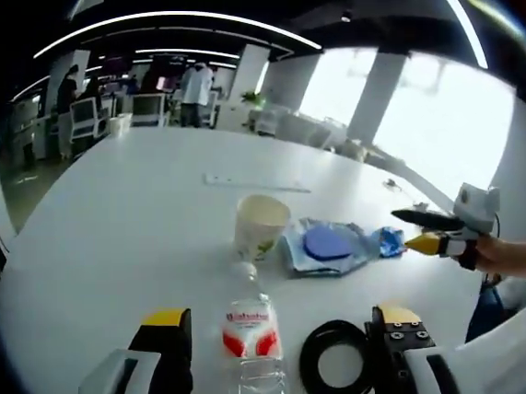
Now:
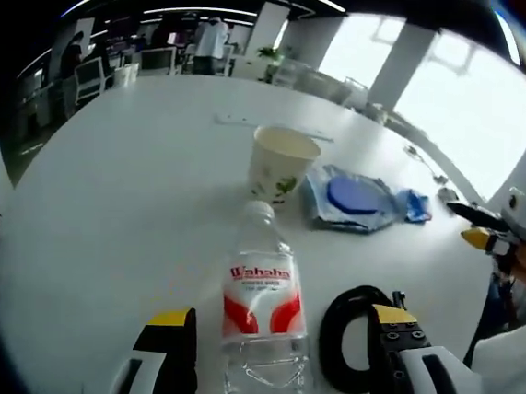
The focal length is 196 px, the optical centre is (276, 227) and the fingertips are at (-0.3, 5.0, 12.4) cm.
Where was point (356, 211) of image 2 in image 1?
[330, 257]
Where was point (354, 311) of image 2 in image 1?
[329, 341]
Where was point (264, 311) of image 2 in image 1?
[251, 341]
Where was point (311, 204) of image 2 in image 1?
[288, 258]
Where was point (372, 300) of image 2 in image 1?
[345, 331]
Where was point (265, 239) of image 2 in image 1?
[249, 291]
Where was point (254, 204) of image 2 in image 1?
[240, 265]
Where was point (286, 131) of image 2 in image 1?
[264, 199]
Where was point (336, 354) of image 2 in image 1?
[315, 375]
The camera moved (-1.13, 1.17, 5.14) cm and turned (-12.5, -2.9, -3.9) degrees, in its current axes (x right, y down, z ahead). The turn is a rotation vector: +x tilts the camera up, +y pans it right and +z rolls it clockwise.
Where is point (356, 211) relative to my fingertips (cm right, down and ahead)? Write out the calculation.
Same point in image 1: (330, 257)
Lens distortion: too large to triangulate
Estimated depth ≈ 26.8 cm
Right of the camera ≈ 11.8 cm
Down from the camera ≈ -2.3 cm
From the fingertips = (right, down, depth) − fingertips = (11.8, -2.3, 26.8) − (-0.3, 5.0, 12.4) = (12.1, -7.3, 14.4) cm
Between the fingers? no
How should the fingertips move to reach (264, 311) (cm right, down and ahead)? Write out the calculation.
Same point in image 1: (251, 341)
Lens distortion: too large to triangulate
Estimated depth ≈ 9.9 cm
Right of the camera ≈ -0.6 cm
Down from the camera ≈ 4.5 cm
From the fingertips = (right, down, depth) − fingertips = (-0.6, 4.5, 9.9) − (-0.3, 5.0, 12.4) = (-0.3, -0.5, -2.5) cm
Between the fingers? maybe
